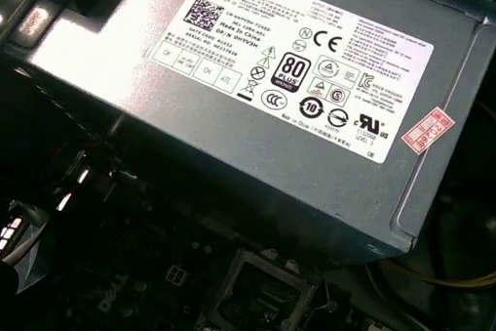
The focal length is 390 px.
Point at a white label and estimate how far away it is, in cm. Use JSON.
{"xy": [296, 57], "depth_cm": 11.9}
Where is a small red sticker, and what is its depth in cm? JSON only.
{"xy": [428, 132], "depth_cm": 11.0}
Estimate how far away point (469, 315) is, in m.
0.236
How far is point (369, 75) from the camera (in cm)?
11.5
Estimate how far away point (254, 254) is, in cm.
21.5
